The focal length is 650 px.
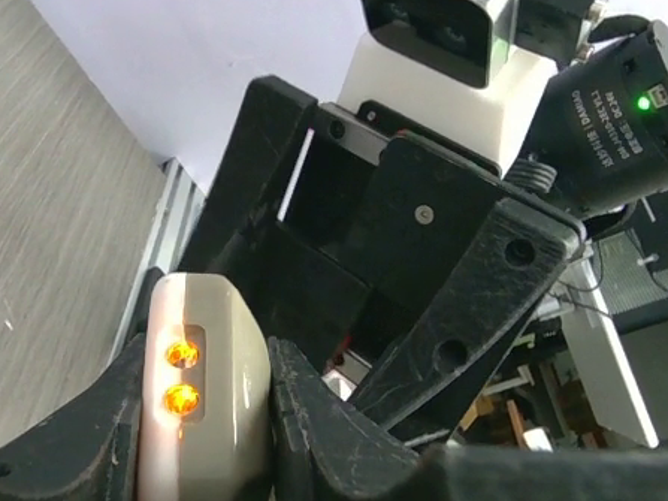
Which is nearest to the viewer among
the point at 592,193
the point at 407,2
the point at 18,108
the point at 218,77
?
the point at 407,2

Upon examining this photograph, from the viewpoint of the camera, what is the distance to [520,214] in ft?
0.601

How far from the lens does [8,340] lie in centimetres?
43.1

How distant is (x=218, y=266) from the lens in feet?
0.659

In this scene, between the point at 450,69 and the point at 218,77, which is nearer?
the point at 450,69

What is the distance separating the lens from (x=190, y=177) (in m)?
0.830

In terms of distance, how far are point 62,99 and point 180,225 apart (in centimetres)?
20.2

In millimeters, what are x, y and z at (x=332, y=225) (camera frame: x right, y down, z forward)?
(-1, -9, 224)

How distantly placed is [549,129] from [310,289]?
4.12 inches

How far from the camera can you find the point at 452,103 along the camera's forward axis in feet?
0.662

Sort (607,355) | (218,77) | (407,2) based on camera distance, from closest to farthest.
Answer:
1. (407,2)
2. (218,77)
3. (607,355)

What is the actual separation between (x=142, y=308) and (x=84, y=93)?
0.831 feet

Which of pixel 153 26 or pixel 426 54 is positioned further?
pixel 153 26

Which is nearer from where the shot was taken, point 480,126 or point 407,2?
point 407,2

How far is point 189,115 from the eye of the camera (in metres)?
0.766

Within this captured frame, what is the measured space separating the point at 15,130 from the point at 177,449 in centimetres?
52.6

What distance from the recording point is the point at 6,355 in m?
0.426

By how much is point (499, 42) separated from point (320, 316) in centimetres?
10.2

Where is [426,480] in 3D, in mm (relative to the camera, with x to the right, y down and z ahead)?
(5, 14, 40)

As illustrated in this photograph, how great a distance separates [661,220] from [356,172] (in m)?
0.886

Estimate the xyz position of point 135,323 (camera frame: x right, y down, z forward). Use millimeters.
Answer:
(-188, 69, 589)

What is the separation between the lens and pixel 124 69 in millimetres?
719

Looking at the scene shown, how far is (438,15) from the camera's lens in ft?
0.583
